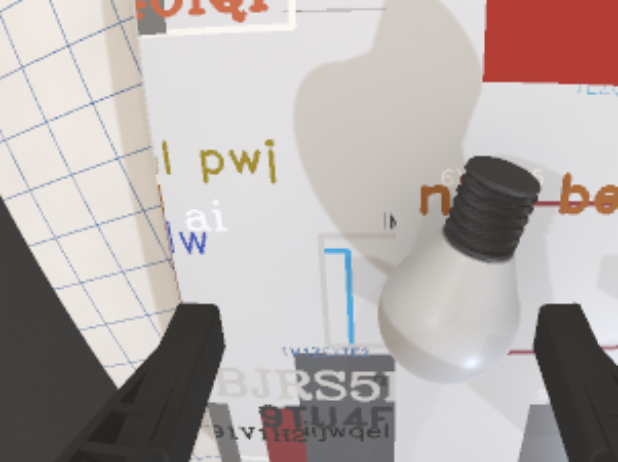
**Looking at this photo, what's the depth of the bulb at (462,280), in m? Roughly is fine. Tell me briefly.**
Close to 0.12 m.

**Find the distance between the book at (419,54) and the camera. (Unit: m) Roughly is fine. Tell me briefly.**
Looks like 0.13 m.

**Camera-to-spot at pixel (345,118) range, in m? Roughly is fine. Tell me briefly.**
About 0.14 m from the camera.

**How far off is the spot at pixel (237,376) from whoever took this picture, in m? Roughly is fine. Tell me briefly.**
About 0.18 m.

**Where along the depth axis is the spot at pixel (600,237), counting from the camera, in m? Roughly is fine. Tell me briefly.**
The depth is 0.14 m.

**Is the camera more than 0.08 m away from the spot at pixel (415,403)?**
Yes

**How far from the camera would you say the spot at pixel (93,101) is, in m? Roughly is fine. Tell me briefly.**
Roughly 0.17 m.

